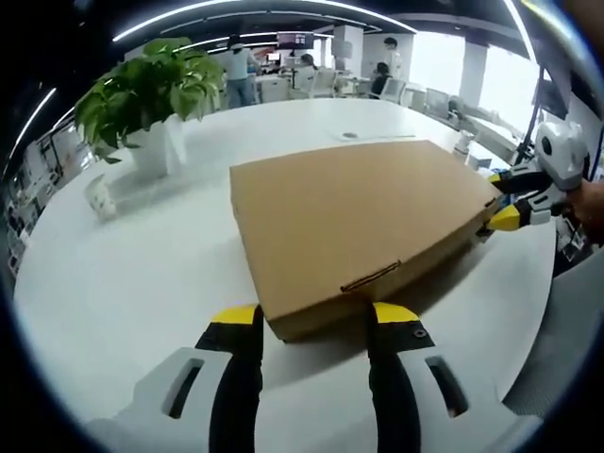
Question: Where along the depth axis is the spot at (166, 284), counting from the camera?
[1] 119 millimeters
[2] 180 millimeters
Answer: 2

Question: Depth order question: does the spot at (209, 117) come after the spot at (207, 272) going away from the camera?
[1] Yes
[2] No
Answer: 1

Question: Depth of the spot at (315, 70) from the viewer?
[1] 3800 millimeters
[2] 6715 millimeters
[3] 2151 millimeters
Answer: 3

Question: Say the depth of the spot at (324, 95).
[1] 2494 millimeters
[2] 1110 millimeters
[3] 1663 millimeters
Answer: 1

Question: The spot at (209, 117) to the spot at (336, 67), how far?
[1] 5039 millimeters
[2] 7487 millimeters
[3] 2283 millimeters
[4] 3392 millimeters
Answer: 4

